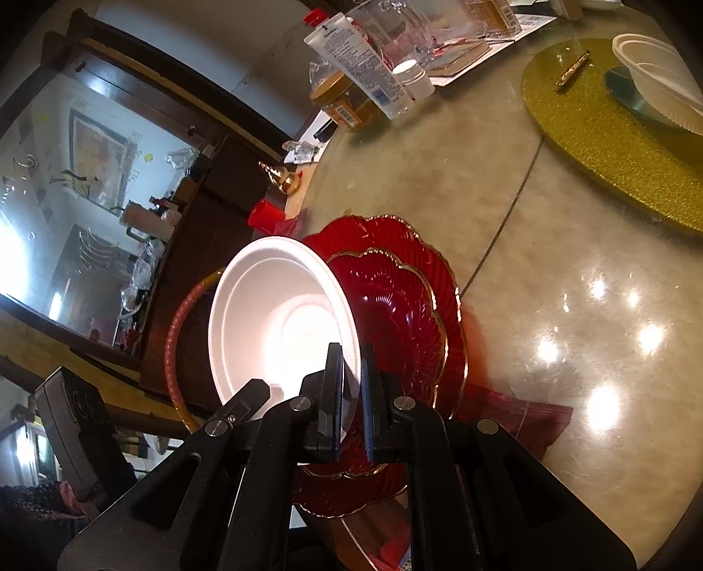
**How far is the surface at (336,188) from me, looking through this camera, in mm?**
363 mm

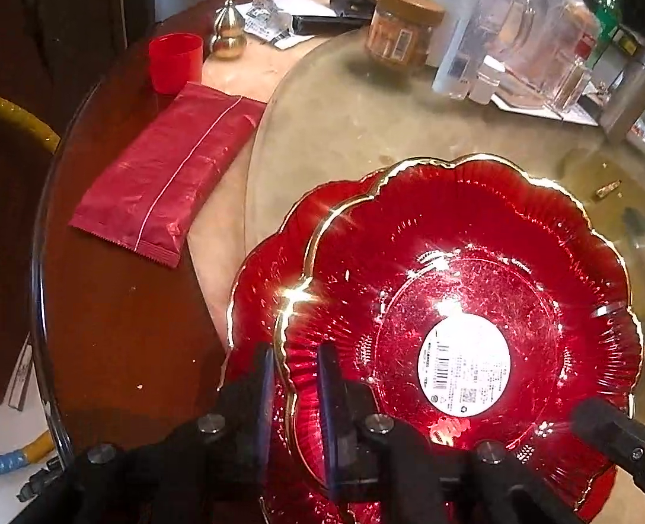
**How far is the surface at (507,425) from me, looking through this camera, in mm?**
129 mm

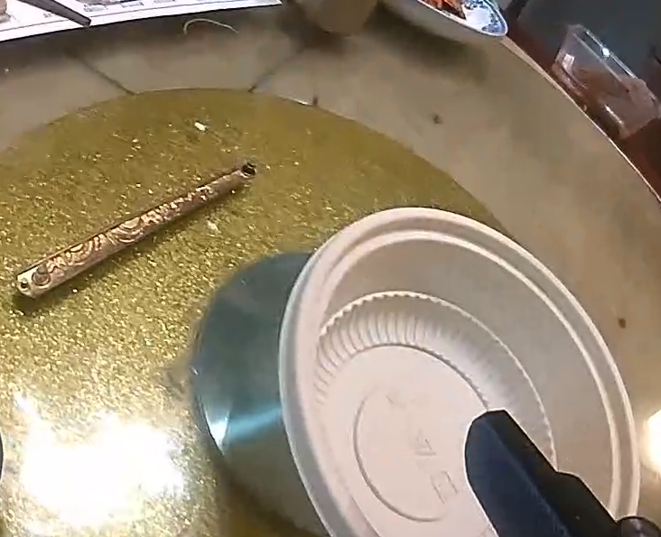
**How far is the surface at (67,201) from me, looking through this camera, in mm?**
189 mm

